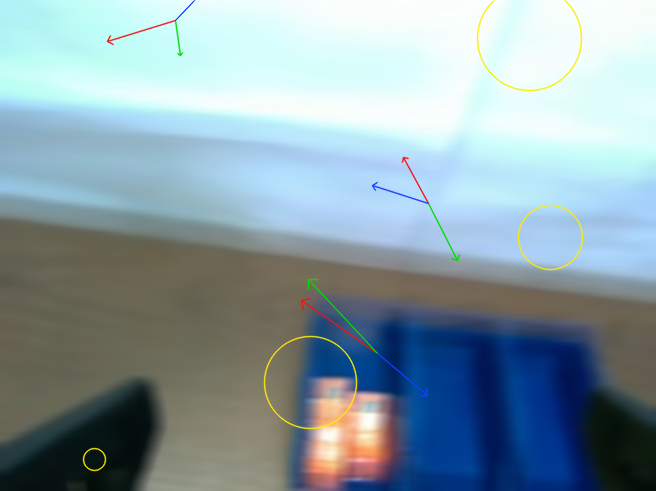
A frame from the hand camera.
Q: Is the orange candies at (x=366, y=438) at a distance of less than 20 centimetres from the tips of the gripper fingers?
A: nope
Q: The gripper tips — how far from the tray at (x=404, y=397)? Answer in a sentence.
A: That's about 31.7 centimetres.
